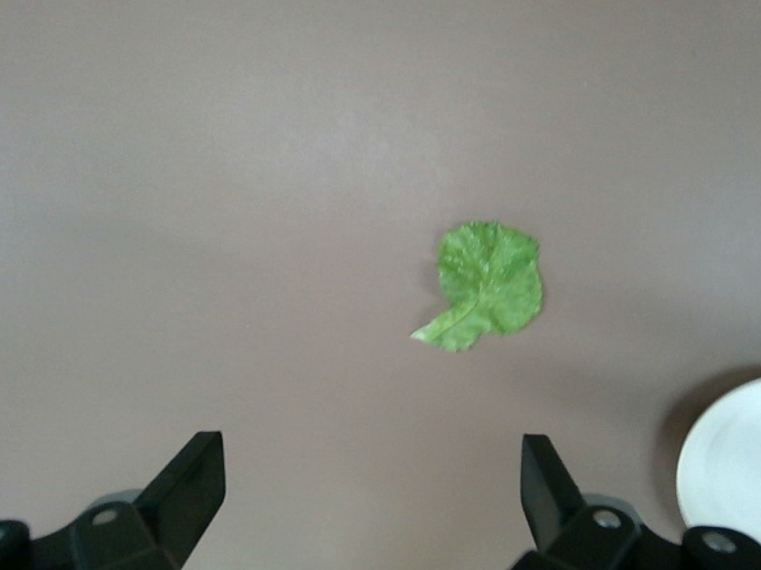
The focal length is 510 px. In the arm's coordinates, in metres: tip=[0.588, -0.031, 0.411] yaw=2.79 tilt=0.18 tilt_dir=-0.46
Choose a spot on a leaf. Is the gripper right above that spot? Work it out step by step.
Leaf: at (488, 260)
Going straight down, the gripper lands at: (460, 303)
Gap right in the image ≈ 0.030 m
Gap up in the image ≈ 0.046 m
Image right, in the arm's axes = (cos(yaw), sin(yaw)) = (cos(2.79), sin(2.79)) = (-0.939, 0.344)
Image up, in the arm's axes = (-sin(yaw), cos(yaw)) = (-0.344, -0.939)
Move = gap right * image right + gap up * image up = 0.030 * (-0.939, 0.344) + 0.046 * (-0.344, -0.939) = (-0.044, -0.033) m
Goal = tip + move = (0.588, -0.031) + (-0.044, -0.033) = (0.544, -0.064) m
Length of the move = sqrt((-0.044)^2 + (-0.033)^2) = 0.055 m
Lined up (within 0.02 m)? 0.055 >= 0.02, so no
